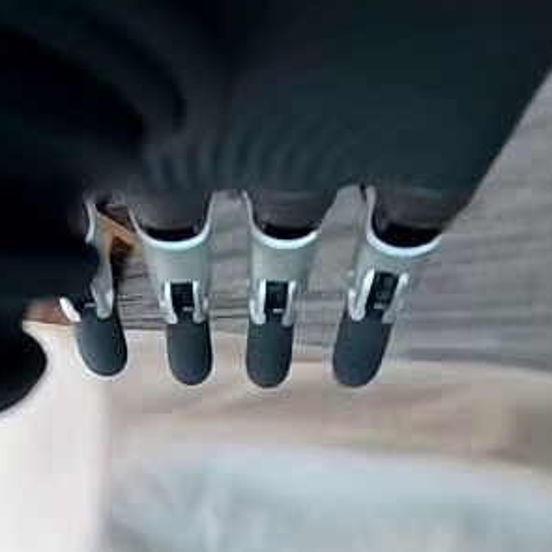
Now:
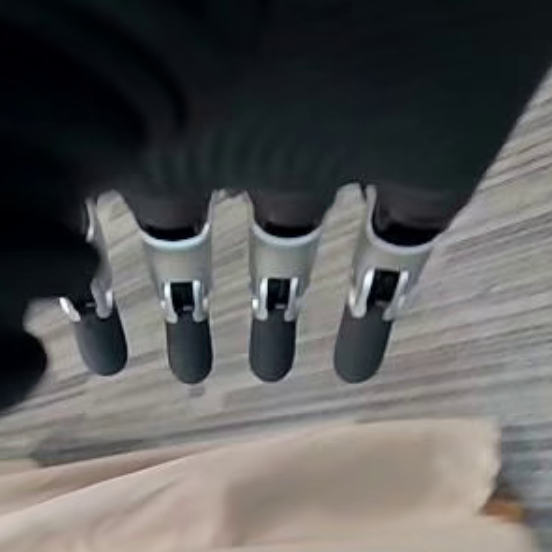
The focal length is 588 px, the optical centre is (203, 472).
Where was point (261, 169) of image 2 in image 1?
on the gripper
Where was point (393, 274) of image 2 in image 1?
on the gripper
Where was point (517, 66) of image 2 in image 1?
on the gripper
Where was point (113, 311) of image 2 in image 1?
on the gripper
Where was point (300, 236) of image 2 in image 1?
on the gripper
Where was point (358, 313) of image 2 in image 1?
on the gripper
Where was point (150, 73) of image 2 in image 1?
on the gripper
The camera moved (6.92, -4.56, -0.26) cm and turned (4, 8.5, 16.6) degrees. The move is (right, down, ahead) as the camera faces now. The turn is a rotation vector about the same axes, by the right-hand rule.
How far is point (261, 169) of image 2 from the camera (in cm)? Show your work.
Match in image 1: it moves with the camera, so can't triangulate
Estimated depth ≈ 7.5 cm
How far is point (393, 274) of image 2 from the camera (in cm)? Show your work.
Match in image 1: it moves with the camera, so can't triangulate
Estimated depth ≈ 13.2 cm
